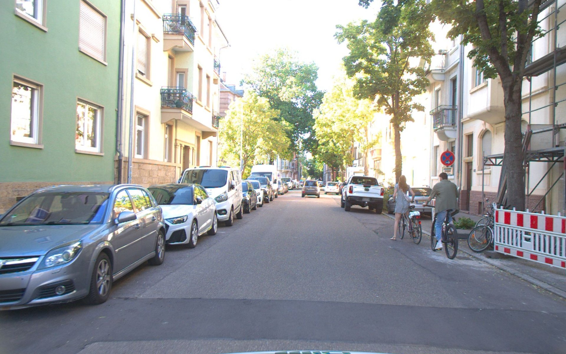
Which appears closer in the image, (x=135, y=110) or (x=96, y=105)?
(x=96, y=105)

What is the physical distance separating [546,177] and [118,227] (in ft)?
47.1

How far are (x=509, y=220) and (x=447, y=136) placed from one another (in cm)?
1785

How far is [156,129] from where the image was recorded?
21.9 meters

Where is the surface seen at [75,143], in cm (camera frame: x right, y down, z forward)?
(-643, -88, 1447)

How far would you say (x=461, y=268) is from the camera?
29.6 feet

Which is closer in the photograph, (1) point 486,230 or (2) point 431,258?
(2) point 431,258

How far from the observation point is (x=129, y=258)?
6.88 m

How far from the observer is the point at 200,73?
87.4ft

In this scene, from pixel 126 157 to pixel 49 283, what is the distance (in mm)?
13835

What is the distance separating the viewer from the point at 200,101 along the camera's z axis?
26575mm

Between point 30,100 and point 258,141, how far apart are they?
39192 millimetres

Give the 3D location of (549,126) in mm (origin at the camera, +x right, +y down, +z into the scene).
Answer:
(7408, -1283, 13466)

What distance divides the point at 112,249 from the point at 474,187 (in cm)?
2003

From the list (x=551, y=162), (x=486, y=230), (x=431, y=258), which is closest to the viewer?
(x=431, y=258)

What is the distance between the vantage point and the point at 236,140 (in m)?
56.5

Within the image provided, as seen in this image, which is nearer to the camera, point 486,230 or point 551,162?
point 486,230

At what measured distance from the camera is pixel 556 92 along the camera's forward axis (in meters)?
15.3

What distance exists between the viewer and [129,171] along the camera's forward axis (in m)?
18.4

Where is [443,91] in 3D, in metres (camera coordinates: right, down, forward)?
(9.24, -4.66, 28.17)

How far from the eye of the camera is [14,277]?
5.09 metres

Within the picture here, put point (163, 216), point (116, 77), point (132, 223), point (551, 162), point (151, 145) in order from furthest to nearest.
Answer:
1. point (151, 145)
2. point (116, 77)
3. point (551, 162)
4. point (163, 216)
5. point (132, 223)

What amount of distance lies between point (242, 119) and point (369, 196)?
31.8 metres
